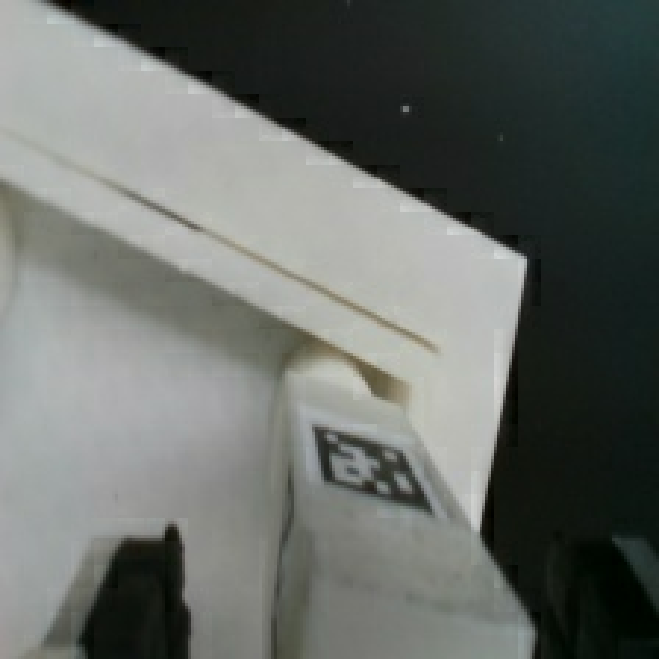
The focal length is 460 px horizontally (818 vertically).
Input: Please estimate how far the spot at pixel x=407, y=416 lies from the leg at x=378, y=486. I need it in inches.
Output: approx. 1.9 in
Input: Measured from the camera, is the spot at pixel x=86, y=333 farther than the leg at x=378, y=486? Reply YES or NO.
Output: YES
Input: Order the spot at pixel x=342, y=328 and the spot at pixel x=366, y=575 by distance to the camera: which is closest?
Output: the spot at pixel x=366, y=575
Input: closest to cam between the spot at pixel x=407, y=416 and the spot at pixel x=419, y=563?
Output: the spot at pixel x=419, y=563
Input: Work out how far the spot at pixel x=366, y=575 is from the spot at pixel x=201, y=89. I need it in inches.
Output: approx. 3.4 in
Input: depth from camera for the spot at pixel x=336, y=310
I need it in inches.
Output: approx. 4.9 in
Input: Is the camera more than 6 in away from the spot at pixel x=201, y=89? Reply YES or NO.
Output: NO
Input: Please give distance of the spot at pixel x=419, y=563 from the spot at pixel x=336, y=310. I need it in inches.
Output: approx. 2.5 in
